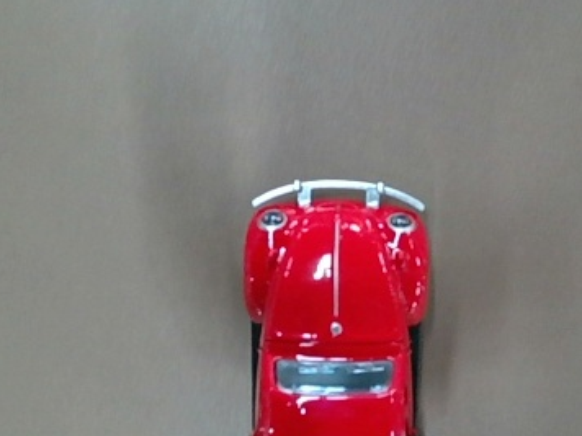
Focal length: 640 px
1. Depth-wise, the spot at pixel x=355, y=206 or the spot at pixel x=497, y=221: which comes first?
The spot at pixel x=355, y=206.
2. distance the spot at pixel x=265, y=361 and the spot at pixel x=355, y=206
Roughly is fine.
Roughly 4 cm.
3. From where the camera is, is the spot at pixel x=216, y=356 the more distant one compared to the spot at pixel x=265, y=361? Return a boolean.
True
